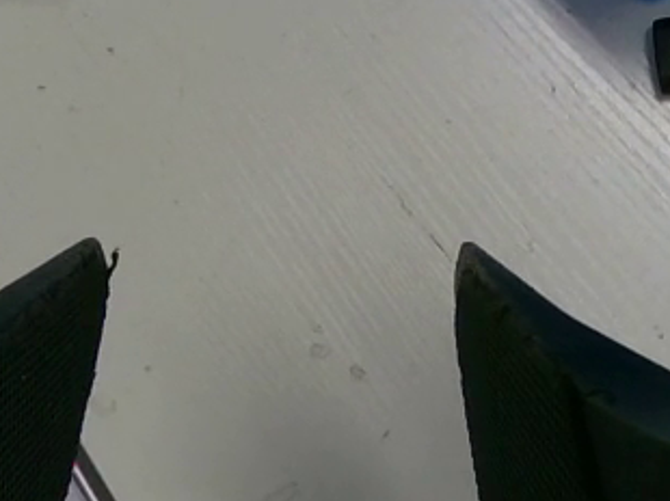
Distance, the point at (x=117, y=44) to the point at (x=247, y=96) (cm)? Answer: 6.1 centimetres
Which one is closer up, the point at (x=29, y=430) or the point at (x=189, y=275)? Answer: the point at (x=29, y=430)
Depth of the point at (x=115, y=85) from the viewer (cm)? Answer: 32.5 centimetres
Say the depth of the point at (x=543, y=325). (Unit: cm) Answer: 10.9 centimetres
